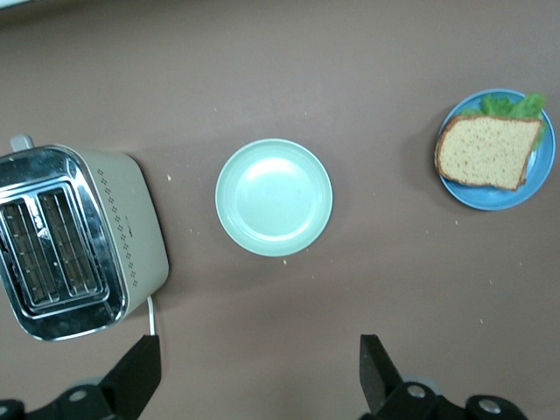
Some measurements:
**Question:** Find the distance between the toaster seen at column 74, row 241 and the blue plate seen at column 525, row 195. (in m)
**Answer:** The distance is about 0.699 metres.

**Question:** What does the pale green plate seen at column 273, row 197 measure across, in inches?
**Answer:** 7.9 inches wide.

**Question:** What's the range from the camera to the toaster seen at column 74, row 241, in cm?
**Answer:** Maybe 43.3 centimetres.

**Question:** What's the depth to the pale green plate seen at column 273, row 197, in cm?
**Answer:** Roughly 59.0 centimetres from the viewpoint.

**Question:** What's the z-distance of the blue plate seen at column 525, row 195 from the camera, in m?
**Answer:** Maybe 0.573 metres.

